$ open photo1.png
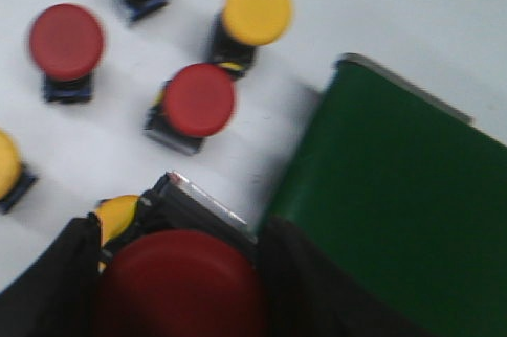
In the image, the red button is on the left.
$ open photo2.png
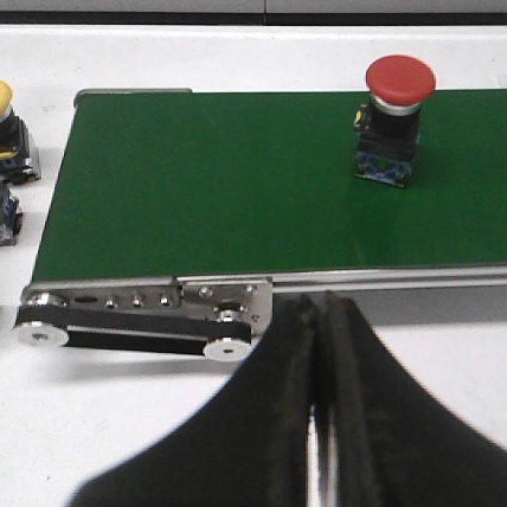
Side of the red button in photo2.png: right.
